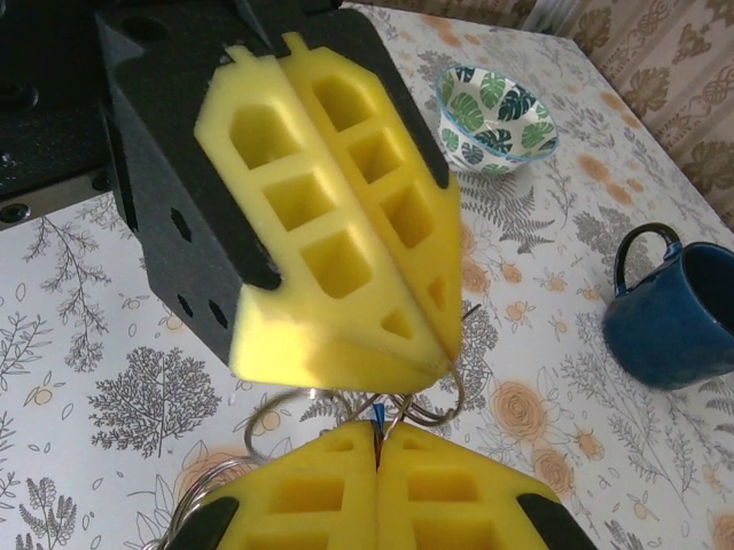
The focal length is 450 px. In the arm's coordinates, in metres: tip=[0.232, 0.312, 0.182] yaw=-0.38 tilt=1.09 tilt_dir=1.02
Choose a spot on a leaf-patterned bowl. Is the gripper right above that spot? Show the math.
Leaf-patterned bowl: at (496, 128)
Going straight down, the gripper lands at: (376, 445)
Error right in the picture ≈ 0.181 m
Error up in the picture ≈ 0.356 m
Picture right, in the arm's axes = (cos(yaw), sin(yaw)) = (cos(-0.38), sin(-0.38)) = (0.929, -0.371)
Picture up, in the arm's axes = (-sin(yaw), cos(yaw)) = (0.371, 0.929)
Move = error right · picture right + error up · picture up = 0.181 · (0.929, -0.371) + 0.356 · (0.371, 0.929) = (0.300, 0.264) m
New position = tip + move = (0.232, 0.312) + (0.300, 0.264) = (0.532, 0.576) m
Length of the move = √(0.300² + 0.264²) = 0.400 m
Lined up (within 0.02 m)? 0.400 ≥ 0.02, so no
